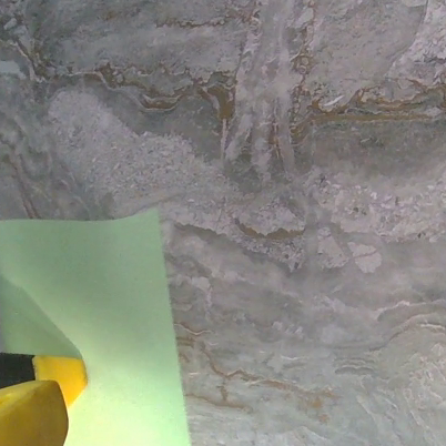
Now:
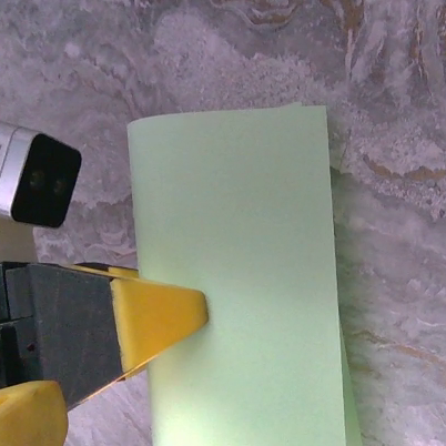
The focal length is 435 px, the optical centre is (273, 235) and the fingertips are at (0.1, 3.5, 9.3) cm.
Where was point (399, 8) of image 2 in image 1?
[261, 106]
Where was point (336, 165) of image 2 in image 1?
[213, 228]
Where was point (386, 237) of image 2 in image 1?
[254, 287]
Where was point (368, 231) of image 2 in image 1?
[240, 282]
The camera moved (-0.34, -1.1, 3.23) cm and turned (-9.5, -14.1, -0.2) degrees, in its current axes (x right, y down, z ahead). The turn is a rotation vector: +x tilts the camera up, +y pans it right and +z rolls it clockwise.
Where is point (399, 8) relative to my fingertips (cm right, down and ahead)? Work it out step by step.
Same point in image 1: (261, 106)
Lens distortion: small
With the camera's turn undone = (261, 106) rotated by (9.5, 14.1, 0.2) degrees = (373, 18)
Parallax in x = 373 - 399 = -26 px
Pixels from centre = 373 - 273 = 100 px
Depth = (focal length * move right - pixels from centre * move ahead) / parallax = (435 * (-0.34) - 100 * 3.23) / (-26) = (-147.9 - 323) / (-26) = -470.9 / (-26) = 18.1 cm
Right of the camera: about 5.3 cm
Down from the camera: about -9.6 cm
From the fingertips = (right, down, depth) - fingertips = (5.3, -9.6, 18.1) - (0.1, 3.5, 9.3) = (5.2, -13.1, 8.8) cm
Between the fingers? no
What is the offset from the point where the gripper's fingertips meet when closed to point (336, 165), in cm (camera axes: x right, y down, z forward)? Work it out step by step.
Same point in image 1: (213, 228)
Lens distortion: small
With the camera's turn undone = (213, 228) rotated by (9.5, 14.1, 0.2) degrees = (321, 155)
Parallax in x = 321 - 336 = -15 px
Pixels from centre = 321 - 273 = 48 px
Depth = (focal length * move right - pixels from centre * move ahead) / parallax = (435 * (-0.34) - 48 * 3.23) / (-15) = (-147.9 - 155.04) / (-15) = -302.94 / (-15) = 20.2 cm
Right of the camera = (x - centre x) * depth / focal length = (336 - 273) * 20.2 / 435 = 2.9 cm
Down from the camera = (y - centre y) * depth / focal length = (165 - 235) * 20.2 / 435 = -3.3 cm
From the fingertips = (right, down, depth) - fingertips = (2.9, -3.3, 20.2) - (0.1, 3.5, 9.3) = (2.8, -6.8, 10.9) cm
Between the fingers? no
